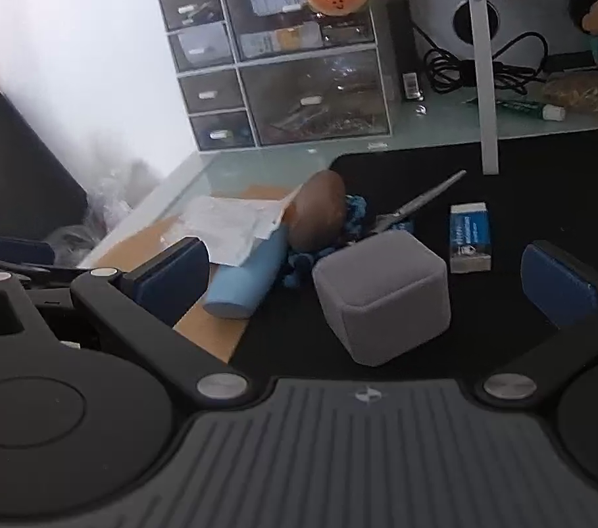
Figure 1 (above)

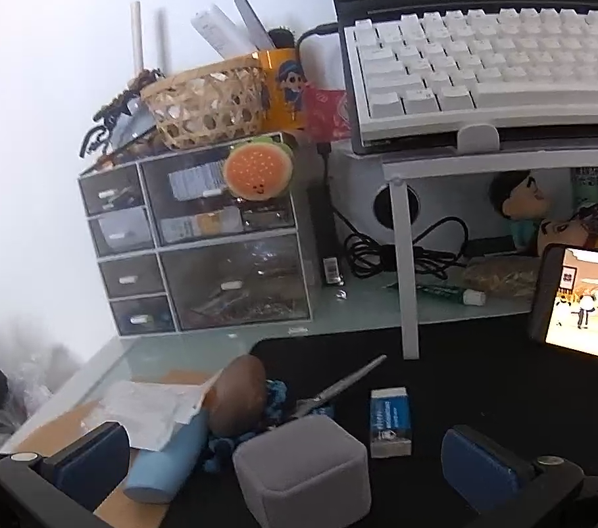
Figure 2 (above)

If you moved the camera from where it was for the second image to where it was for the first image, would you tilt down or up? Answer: down
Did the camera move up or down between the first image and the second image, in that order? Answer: up
